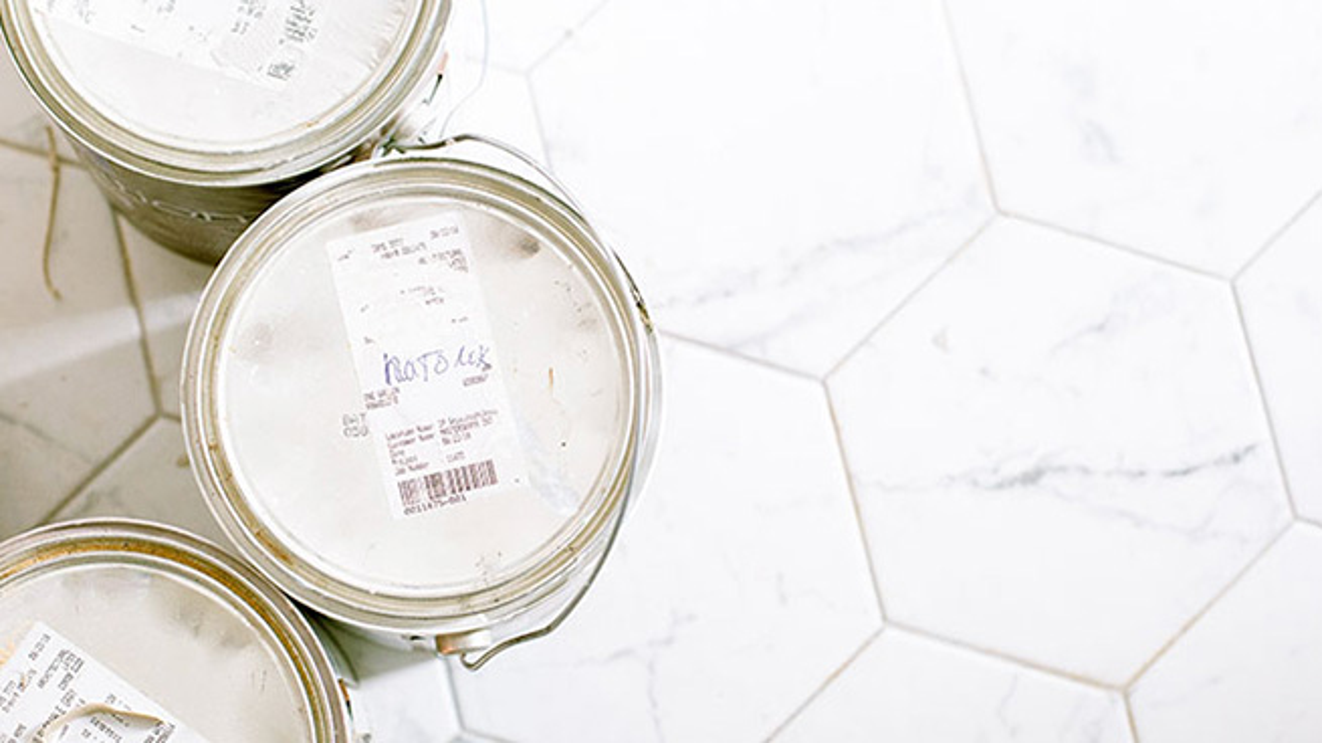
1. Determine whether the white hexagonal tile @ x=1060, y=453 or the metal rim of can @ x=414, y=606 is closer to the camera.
metal rim of can
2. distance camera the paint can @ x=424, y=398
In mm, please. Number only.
728
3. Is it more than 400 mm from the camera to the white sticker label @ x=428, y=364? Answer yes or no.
Yes
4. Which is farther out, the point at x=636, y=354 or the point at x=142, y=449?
point at x=142, y=449
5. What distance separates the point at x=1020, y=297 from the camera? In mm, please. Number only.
951
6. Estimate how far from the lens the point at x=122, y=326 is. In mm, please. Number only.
881
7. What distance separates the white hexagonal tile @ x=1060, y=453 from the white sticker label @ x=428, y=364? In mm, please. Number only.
339
